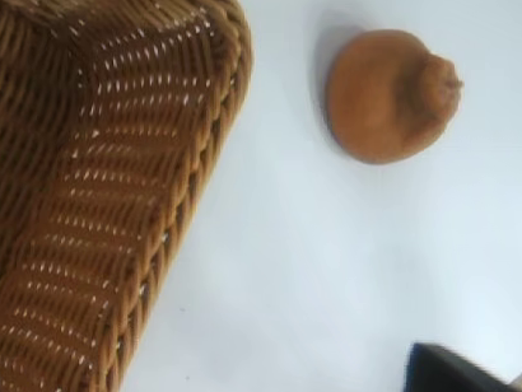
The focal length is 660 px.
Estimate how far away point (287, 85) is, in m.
0.400
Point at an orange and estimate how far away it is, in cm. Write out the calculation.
Position in the image: (391, 94)
Endpoints: (332, 62), (441, 135)
Apparent size = √((441 − 332)² + (135 − 62)²) = 131 px
Physical size ≈ 8.2 cm
Depth = focal length × physical size ÷ apparent size = 660 × 8.2 ÷ 131 = 41.3 cm
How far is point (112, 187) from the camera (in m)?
0.271
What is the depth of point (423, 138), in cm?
41.3
